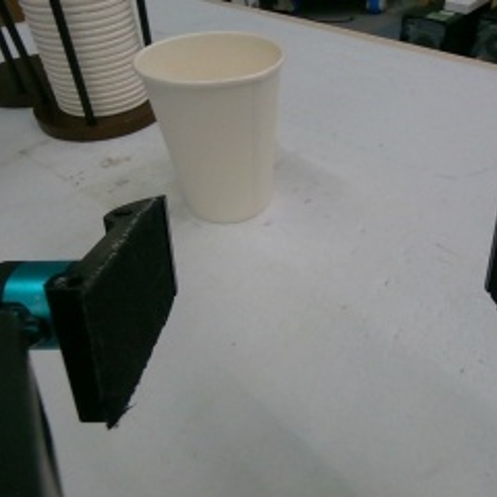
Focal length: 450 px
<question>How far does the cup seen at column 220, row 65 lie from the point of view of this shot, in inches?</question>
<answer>10.2 in or so.</answer>
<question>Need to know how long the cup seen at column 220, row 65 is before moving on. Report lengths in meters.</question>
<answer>0.105 m end to end.</answer>
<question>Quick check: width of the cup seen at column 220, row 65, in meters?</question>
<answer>About 0.060 m.</answer>
